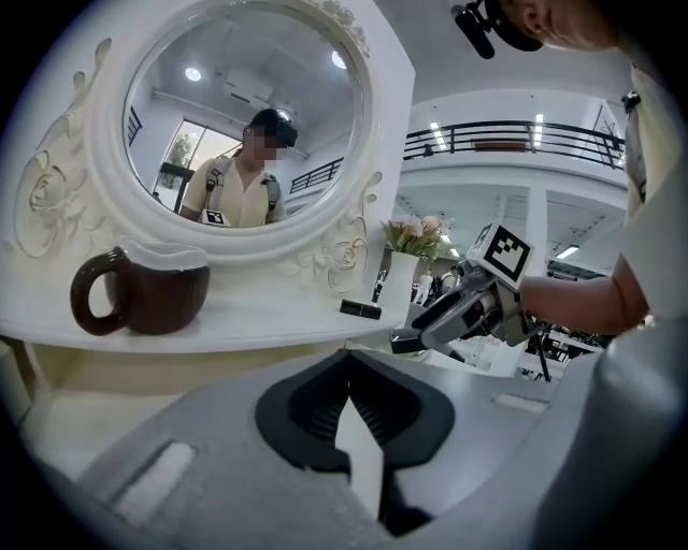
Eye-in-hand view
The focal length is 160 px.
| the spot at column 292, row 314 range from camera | 8.8 in |
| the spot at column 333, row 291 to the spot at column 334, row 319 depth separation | 4.1 in |
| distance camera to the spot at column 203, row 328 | 4.8 in |
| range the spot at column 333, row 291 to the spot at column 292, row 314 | 5.4 in |
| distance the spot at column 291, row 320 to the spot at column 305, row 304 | 2.9 in |
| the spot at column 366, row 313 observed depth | 11.1 in |
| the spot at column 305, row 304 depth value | 10.9 in |
